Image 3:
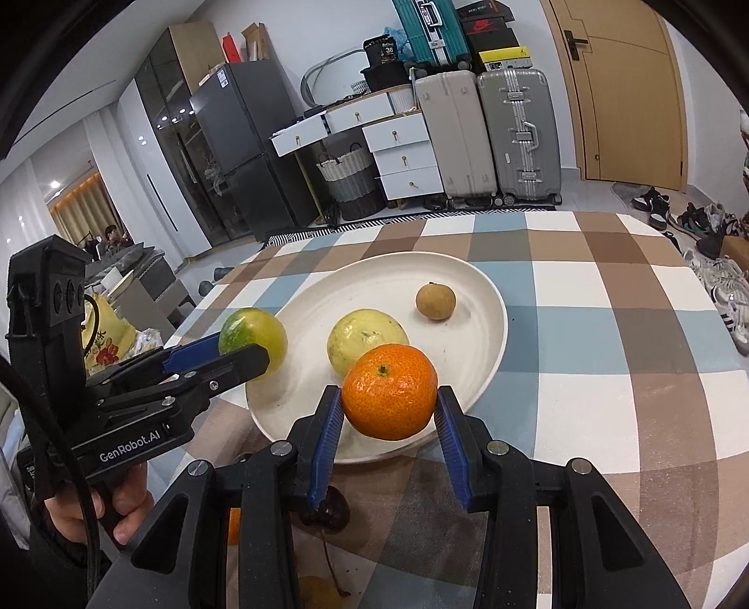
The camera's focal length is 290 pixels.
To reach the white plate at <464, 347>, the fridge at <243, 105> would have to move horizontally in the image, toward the right.
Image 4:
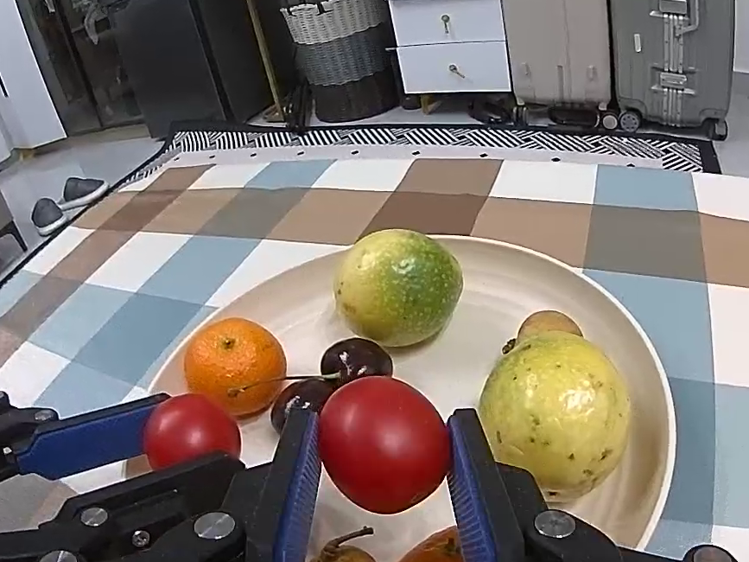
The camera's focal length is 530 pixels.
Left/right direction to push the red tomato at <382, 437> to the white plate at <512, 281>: right.
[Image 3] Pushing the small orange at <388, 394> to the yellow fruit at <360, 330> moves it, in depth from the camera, farther
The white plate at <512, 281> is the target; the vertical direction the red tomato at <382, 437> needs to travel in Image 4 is up.
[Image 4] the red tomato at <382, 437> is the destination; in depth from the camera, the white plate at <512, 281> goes closer
